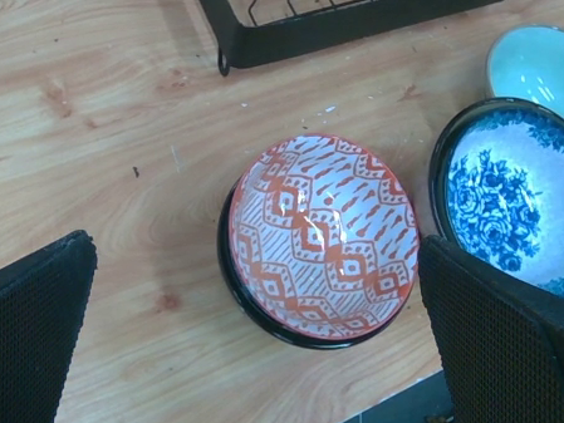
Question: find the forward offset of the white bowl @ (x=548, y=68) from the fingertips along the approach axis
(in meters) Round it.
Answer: 0.27m

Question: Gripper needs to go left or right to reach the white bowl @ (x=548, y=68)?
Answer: right

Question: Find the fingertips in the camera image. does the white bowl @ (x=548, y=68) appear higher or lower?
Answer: higher

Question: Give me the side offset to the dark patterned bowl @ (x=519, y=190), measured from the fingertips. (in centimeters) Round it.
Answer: right: 18cm

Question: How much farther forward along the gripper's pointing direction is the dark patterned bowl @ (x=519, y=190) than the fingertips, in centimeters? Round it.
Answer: 15cm

